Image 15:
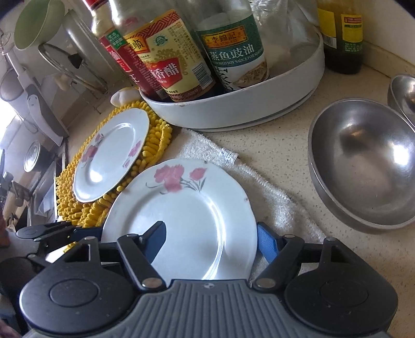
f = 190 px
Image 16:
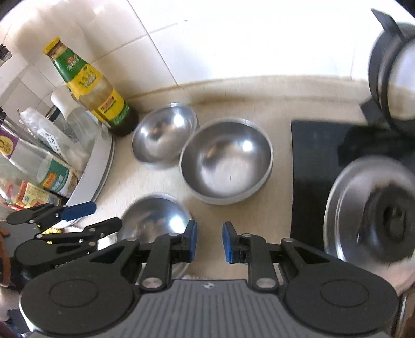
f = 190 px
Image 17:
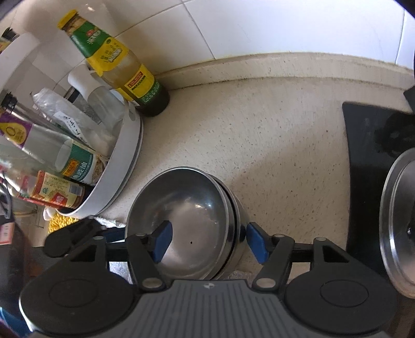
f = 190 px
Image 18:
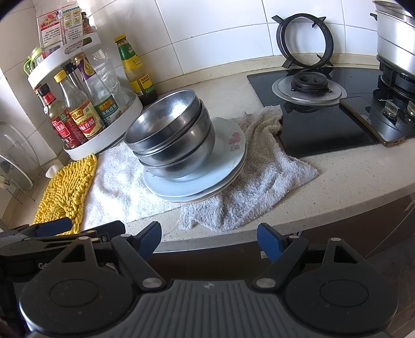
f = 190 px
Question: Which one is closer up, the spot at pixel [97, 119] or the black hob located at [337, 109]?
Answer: Should be the black hob located at [337, 109].

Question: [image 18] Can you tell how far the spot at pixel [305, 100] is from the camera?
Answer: Depth: 36.9 cm.

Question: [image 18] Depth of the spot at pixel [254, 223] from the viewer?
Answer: Around 23.8 cm.

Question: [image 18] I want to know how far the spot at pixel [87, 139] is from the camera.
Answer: Its depth is about 44.8 cm.

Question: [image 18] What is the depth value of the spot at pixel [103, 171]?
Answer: About 41.0 cm from the camera.

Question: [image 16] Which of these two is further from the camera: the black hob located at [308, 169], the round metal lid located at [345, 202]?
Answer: Farther: the black hob

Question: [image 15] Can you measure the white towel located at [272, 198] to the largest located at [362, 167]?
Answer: roughly 8.7 cm

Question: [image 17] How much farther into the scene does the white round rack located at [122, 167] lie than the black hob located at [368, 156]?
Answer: The gap is 12.5 cm.

